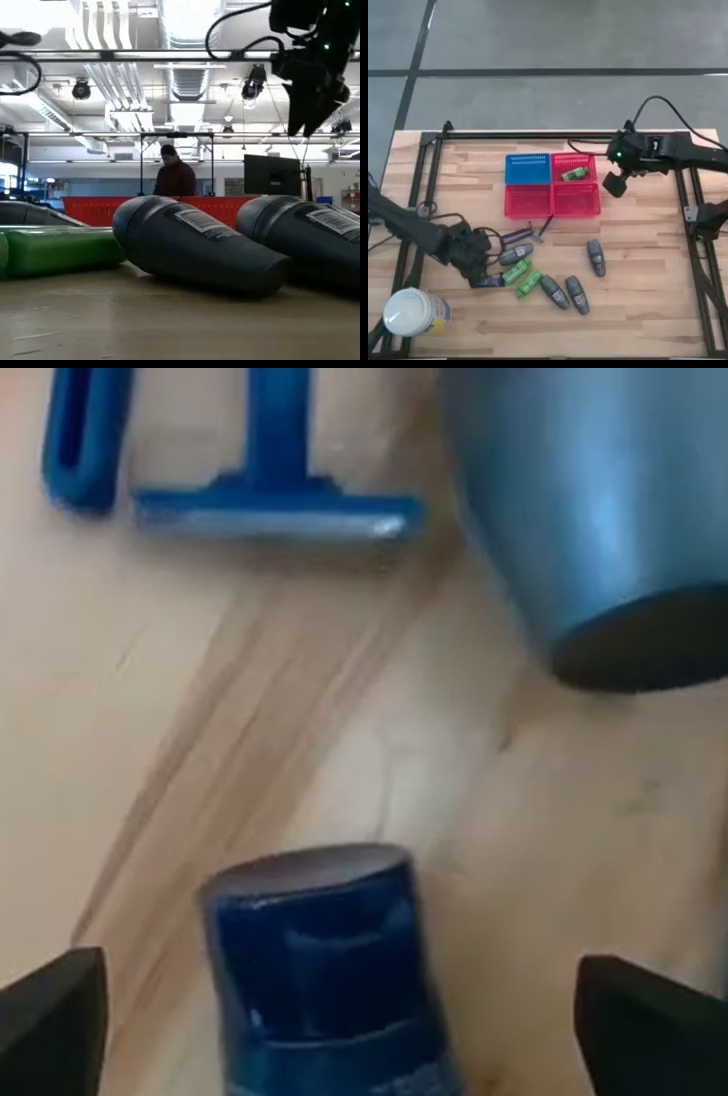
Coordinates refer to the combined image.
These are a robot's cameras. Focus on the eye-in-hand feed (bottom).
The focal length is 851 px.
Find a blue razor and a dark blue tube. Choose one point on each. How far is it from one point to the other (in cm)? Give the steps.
Blue razor: pixel (273, 478), depth ≈ 11.4 cm
Dark blue tube: pixel (344, 1081), depth ≈ 10.4 cm
Offset in the image plane ≈ 7.9 cm
Depth offset = 11.4 − 10.4 = 1.0 cm
Distance = √(offset in the image plane² + depth offset²) = √(7.9² + 1.0²) = 8.0 cm
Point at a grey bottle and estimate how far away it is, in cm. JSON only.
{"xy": [639, 505], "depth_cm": 9.3}
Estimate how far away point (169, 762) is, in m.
0.126
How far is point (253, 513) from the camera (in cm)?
11.4
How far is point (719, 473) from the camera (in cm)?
9.2
